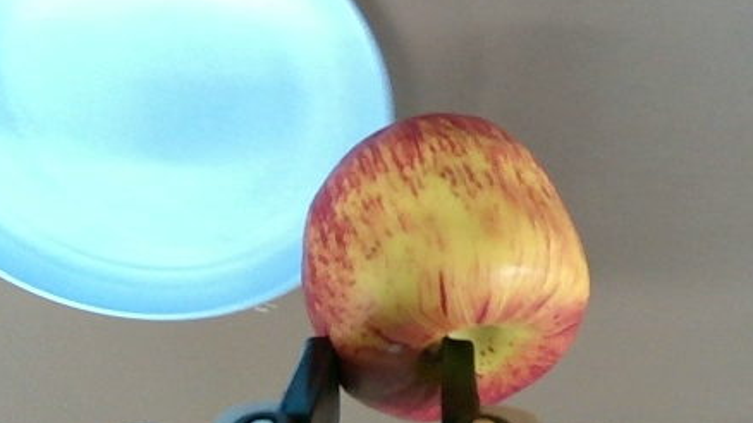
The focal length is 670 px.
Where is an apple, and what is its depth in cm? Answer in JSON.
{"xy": [442, 234], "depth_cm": 14.1}
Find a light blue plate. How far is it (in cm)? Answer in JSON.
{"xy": [124, 79], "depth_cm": 27.4}
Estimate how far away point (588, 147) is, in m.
0.33
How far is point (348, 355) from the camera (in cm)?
15.1
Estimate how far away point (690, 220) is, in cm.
36.3
